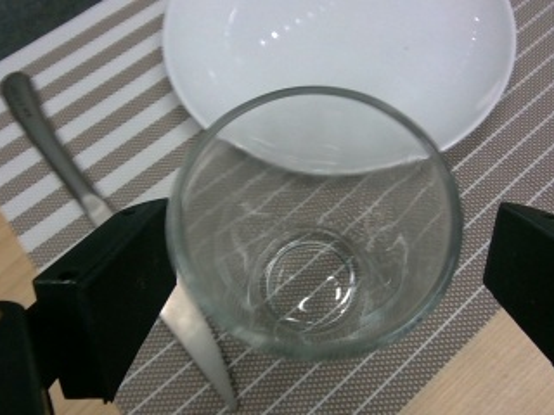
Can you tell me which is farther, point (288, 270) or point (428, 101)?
point (428, 101)

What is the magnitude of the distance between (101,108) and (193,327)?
14.3cm

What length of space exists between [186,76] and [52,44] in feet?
0.348

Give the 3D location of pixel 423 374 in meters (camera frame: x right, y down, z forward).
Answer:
(0.066, 0.075, 0.165)

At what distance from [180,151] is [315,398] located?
145 millimetres

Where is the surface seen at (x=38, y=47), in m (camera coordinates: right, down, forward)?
(-0.154, -0.104, 0.248)

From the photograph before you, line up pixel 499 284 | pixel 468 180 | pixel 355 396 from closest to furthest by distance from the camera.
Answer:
pixel 499 284 → pixel 355 396 → pixel 468 180

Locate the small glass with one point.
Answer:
(315, 225)

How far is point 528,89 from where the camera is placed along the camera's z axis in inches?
8.19

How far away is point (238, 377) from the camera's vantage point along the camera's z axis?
0.172m

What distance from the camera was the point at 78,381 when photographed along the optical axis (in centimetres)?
7.1

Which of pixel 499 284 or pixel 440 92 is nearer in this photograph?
pixel 499 284

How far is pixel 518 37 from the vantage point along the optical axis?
0.220 m

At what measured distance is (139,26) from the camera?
0.812 feet

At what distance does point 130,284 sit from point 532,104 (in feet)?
0.749

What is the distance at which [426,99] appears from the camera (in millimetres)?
202

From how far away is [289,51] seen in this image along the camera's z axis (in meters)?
0.224

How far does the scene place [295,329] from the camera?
17.1 cm
